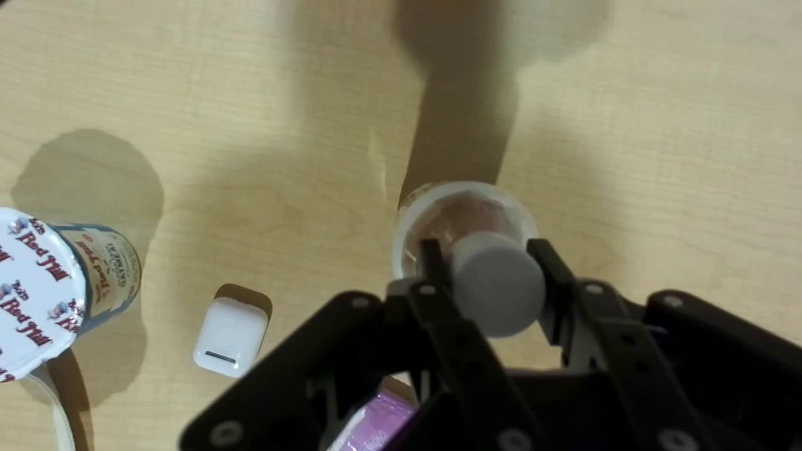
Between the small white case at (235, 323) and the image centre, which has the smaller pixel x-coordinate, the object or the centre? Format: JSON
=> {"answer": "the object"}
Would a gripper starting at the left edge of the image have more or less risk of hitting the cup than one at the right edge? Format: JSON
=> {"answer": "more"}
To drag the cup toward the middle of the image, which side of it do you hold, left or right? Format: JSON
=> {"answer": "right"}
Drag the small white case at (235, 323) horizontally toward the nearest side edge of the frame. Which of its sides is at the front, left or right? Format: JSON
=> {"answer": "left"}
If you set aside whichever of the white cap at (497, 274) and the purple packet at (380, 418) is farther from the camera, is the purple packet at (380, 418) what remains? Format: JSON
=> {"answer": "no"}
